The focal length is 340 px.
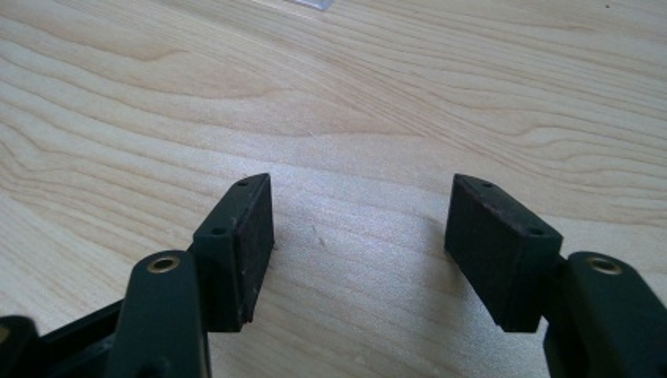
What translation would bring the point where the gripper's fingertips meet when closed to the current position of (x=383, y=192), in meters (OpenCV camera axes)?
(0.009, -0.002, 0.005)

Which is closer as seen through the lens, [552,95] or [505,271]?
[505,271]

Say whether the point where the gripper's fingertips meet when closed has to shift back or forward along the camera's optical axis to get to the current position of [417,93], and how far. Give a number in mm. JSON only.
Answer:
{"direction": "forward", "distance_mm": 27}

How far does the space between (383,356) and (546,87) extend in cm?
12.5

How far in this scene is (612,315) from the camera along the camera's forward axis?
50 millimetres

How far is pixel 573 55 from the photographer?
0.149 meters

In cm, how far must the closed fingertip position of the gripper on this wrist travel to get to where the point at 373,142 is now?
2.6

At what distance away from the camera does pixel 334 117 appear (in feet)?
0.429

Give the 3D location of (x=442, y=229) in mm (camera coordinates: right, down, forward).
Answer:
(36, 13, 109)

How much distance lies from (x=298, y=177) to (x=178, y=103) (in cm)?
6.0

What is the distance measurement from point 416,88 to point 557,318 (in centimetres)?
10.0

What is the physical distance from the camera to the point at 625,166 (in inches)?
4.75

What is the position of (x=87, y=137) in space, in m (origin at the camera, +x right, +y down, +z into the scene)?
(-0.090, -0.019, 0.126)

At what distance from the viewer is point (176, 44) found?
15.1cm

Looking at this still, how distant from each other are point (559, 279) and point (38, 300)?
133mm

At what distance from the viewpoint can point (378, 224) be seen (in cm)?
10.9

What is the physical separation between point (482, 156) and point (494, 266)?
2.44 inches

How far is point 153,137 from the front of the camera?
0.126 meters

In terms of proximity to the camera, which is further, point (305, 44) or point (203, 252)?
point (305, 44)

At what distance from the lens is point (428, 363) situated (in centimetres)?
9.0

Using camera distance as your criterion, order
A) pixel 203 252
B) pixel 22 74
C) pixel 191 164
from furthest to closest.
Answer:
pixel 22 74 > pixel 191 164 > pixel 203 252

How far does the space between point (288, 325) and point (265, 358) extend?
0.40 inches

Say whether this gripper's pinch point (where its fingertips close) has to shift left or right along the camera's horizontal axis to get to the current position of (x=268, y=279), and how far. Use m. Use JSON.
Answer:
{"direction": "left", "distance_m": 0.027}

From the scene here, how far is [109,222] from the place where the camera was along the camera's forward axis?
0.358ft

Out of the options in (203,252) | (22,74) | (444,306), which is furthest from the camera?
(22,74)

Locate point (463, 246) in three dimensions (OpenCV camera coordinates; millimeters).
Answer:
(33, 14, 83)

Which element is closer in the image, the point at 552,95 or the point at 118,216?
the point at 118,216
